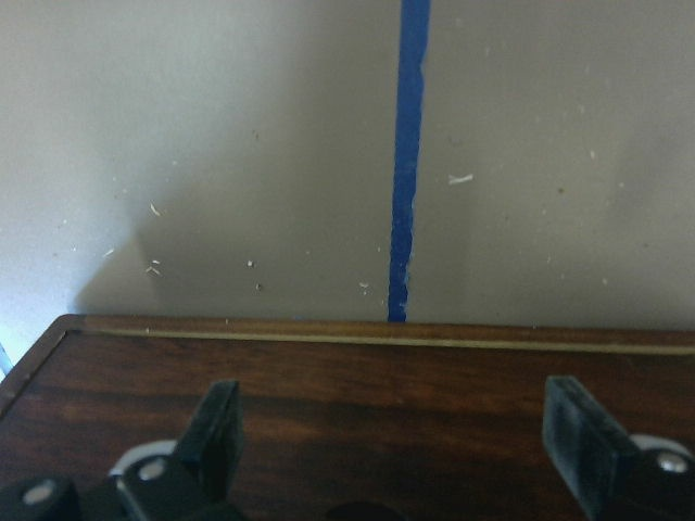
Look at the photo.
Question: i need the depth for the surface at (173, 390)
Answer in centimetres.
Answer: 23.0

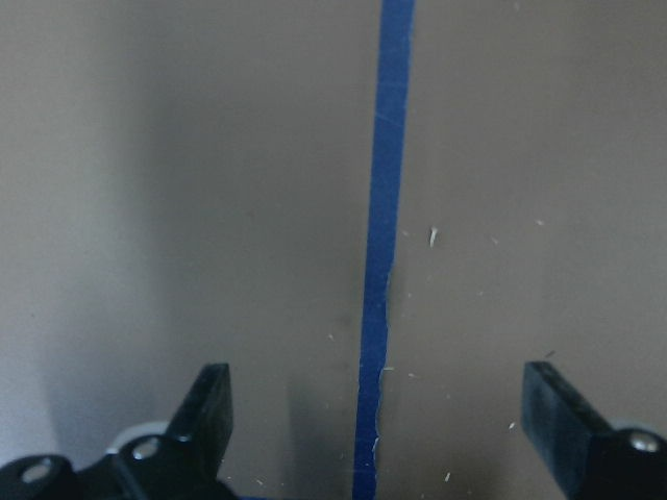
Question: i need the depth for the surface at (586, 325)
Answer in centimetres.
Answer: 17.8

